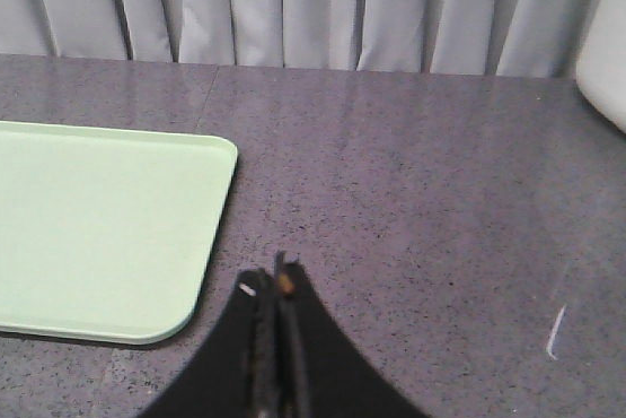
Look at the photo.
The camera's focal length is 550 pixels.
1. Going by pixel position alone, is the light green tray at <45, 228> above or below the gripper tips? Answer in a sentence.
In the photo, the light green tray at <45, 228> is above the gripper tips.
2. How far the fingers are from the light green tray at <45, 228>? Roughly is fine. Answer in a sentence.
The light green tray at <45, 228> lies roughly 39 cm from the fingertips.
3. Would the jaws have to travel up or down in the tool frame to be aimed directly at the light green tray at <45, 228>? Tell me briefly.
Shift down.
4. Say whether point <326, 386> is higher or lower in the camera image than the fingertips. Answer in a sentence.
In the camera image, point <326, 386> appears lower than the fingertips.
